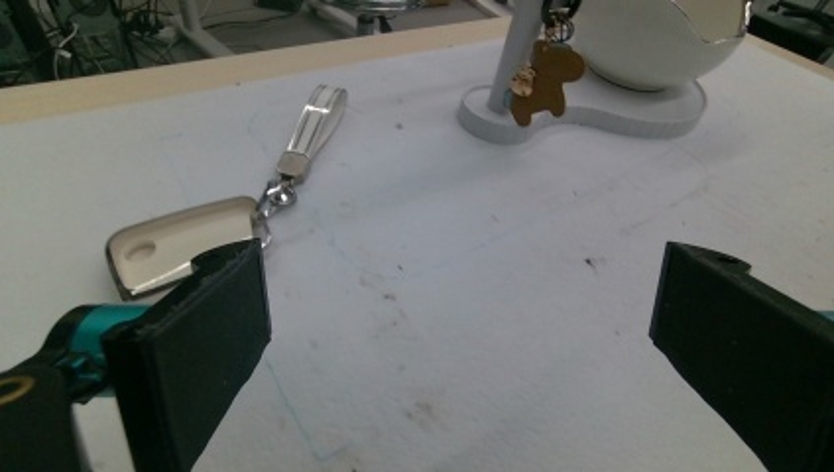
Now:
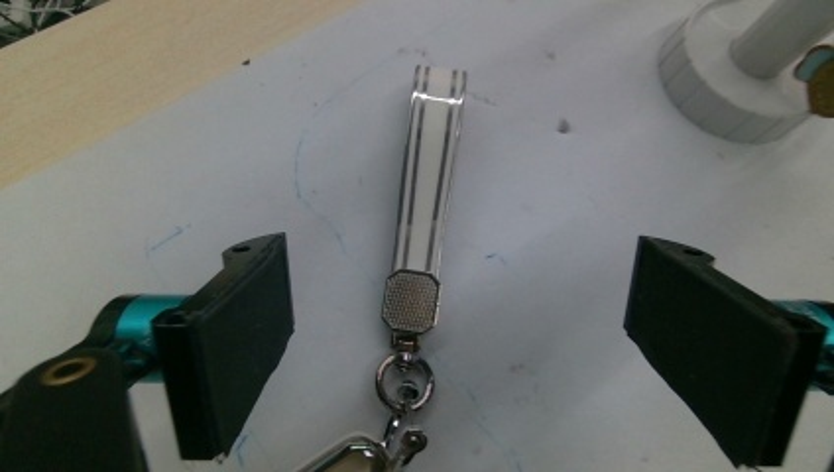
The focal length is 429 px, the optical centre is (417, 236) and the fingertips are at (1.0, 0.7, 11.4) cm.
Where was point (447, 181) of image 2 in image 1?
[321, 126]
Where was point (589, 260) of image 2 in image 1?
[397, 173]
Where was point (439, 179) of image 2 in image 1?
[317, 124]
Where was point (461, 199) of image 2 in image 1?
[334, 144]
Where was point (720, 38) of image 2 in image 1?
[483, 99]
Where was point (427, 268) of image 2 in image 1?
[305, 153]
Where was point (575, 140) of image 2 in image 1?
[405, 132]
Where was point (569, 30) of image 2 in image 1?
[413, 94]
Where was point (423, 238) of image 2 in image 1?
[305, 143]
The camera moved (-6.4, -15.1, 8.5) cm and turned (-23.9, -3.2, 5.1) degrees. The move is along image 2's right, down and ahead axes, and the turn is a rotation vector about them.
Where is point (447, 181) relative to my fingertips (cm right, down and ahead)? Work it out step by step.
Same point in image 1: (321, 126)
Lens distortion: small
With the camera's turn undone = (321, 126) rotated by (23.9, 3.2, -5.1) degrees = (307, -88)
Disparity in y = -88 - 181 = -269 px
Pixels from centre = -88 - 236 = -324 px
Depth = (focal length * move down - pixels from centre * move ahead) / disparity = (429 * (-15.1) - (-324) * 8.5) / (-269) = (-6477.9 - (-2754)) / (-269) = -3723.9 / (-269) = 13.8 cm
Right of the camera = (x - centre x) * depth / focal length = (447 - 417) * 13.8 / 429 = 1.0 cm
Down from the camera = (y - centre y) * depth / focal length = (181 - 236) * 13.8 / 429 = -1.8 cm
Offset = (right, down, depth) - fingertips = (1.0, -1.8, 13.8) - (1.0, 0.7, 11.4) = (0.0, -2.5, 2.4) cm
Between the fingers? no
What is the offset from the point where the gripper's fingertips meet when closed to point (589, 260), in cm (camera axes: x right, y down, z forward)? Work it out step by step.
Same point in image 1: (397, 173)
Lens distortion: small
With the camera's turn undone = (397, 173) rotated by (23.9, 3.2, -5.1) degrees = (405, -33)
Disparity in y = -33 - 260 = -293 px
Pixels from centre = -33 - 236 = -269 px
Depth = (focal length * move down - pixels from centre * move ahead) / disparity = (429 * (-15.1) - (-269) * 8.5) / (-293) = (-6477.9 - (-2286.5)) / (-293) = -4191.4 / (-293) = 14.3 cm
Right of the camera = (x - centre x) * depth / focal length = (589 - 417) * 14.3 / 429 = 5.7 cm
Down from the camera = (y - centre y) * depth / focal length = (260 - 236) * 14.3 / 429 = 0.8 cm
Offset = (right, down, depth) - fingertips = (5.7, 0.8, 14.3) - (1.0, 0.7, 11.4) = (4.7, 0.1, 2.9) cm
Between the fingers? no
